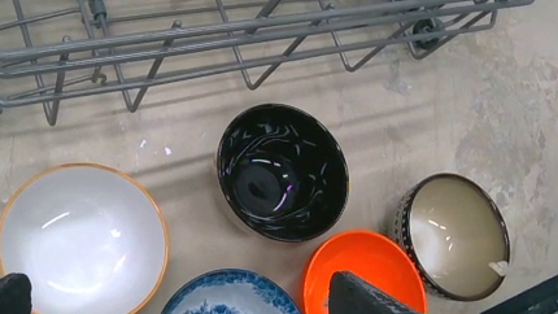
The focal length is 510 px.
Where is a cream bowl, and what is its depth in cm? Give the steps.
Position in the image: (83, 230)
Endpoints: (31, 179), (137, 310)
Apparent size = √((137 − 31)² + (310 − 179)²) = 169 px
Physical size ≈ 11.2 cm
Distance from the camera = focal length × physical size / apparent size = 510 × 11.2 / 169 = 33.8 cm
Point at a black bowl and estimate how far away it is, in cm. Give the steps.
Position in the image: (282, 165)
Endpoints: (282, 105), (282, 240)
Apparent size = 240 − 105 = 135 px
Physical size ≈ 10.9 cm
Distance from the camera = focal length × physical size / apparent size = 510 × 10.9 / 135 = 41.2 cm
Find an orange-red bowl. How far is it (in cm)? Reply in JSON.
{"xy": [365, 253], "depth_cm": 42.0}
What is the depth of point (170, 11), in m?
0.462
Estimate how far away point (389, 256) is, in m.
0.418
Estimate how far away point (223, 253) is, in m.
0.422
